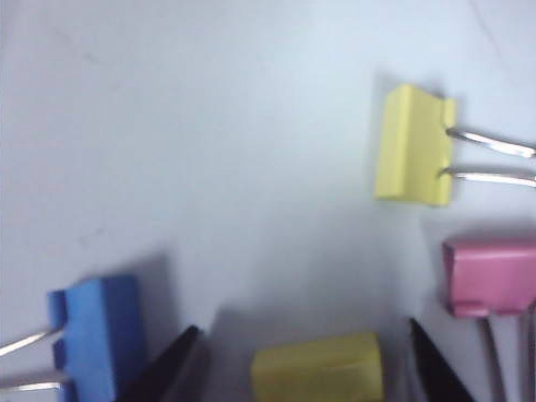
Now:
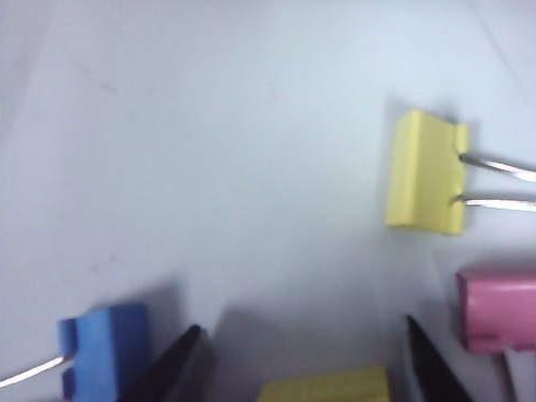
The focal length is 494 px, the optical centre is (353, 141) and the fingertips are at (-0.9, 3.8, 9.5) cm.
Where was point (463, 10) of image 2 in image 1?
out of view
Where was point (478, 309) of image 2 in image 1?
[464, 277]
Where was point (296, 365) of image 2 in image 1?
[288, 333]
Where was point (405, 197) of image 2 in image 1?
[395, 170]
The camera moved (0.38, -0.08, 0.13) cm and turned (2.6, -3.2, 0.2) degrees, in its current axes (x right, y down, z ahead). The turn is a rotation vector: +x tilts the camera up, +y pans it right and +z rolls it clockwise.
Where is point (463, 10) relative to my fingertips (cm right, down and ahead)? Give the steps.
Match in image 1: out of view, so can't triangulate
Depth: about 11.4 cm
Right of the camera = (x - centre x) * depth / focal length = (463 - 353) * 11.4 / 494 = 2.5 cm
Down from the camera = (y - centre y) * depth / focal length = (10 - 141) * 11.4 / 494 = -3.0 cm
Offset = (right, down, depth) - fingertips = (2.5, -3.0, 11.4) - (-0.9, 3.8, 9.5) = (3.4, -6.8, 1.9) cm
Between the fingers? no
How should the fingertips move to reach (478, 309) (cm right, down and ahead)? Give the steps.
Match in image 1: (464, 277)
Lens distortion: small
Without the rotation = (464, 277) rotated by (-2.6, 3.2, -0.2) degrees = (496, 303)
Parallax in x = 496 - 478 = 18 px
Pixels from centre = 496 - 353 = 143 px
Depth = (focal length * move right - pixels from centre * move ahead) / parallax = (494 * 0.38 - 143 * 0.13) / 18 = (187.72 - 18.59) / 18 = 169.13 / 18 = 9.4 cm
Right of the camera = (x - centre x) * depth / focal length = (478 - 353) * 9.4 / 494 = 2.4 cm
Down from the camera = (y - centre y) * depth / focal length = (309 - 141) * 9.4 / 494 = 3.2 cm
Offset = (right, down, depth) - fingertips = (2.4, 3.2, 9.4) - (-0.9, 3.8, 9.5) = (3.3, -0.6, -0.1) cm
Between the fingers? maybe
